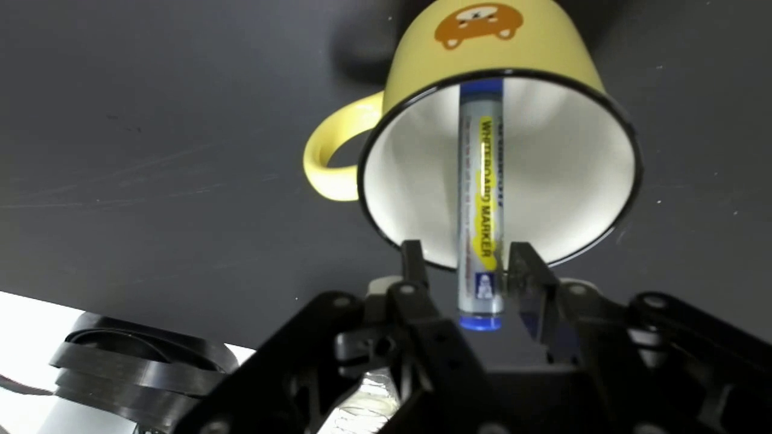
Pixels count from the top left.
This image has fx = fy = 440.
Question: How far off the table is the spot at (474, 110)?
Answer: 6.1 cm

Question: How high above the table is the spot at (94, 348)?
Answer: 1.9 cm

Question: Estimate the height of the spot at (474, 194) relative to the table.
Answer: 8.4 cm

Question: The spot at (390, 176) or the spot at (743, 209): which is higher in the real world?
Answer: The spot at (390, 176)

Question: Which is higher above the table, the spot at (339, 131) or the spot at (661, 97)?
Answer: The spot at (339, 131)

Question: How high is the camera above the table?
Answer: 20.1 cm

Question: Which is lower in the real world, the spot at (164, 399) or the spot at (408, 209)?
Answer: The spot at (164, 399)

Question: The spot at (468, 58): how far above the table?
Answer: 7.1 cm

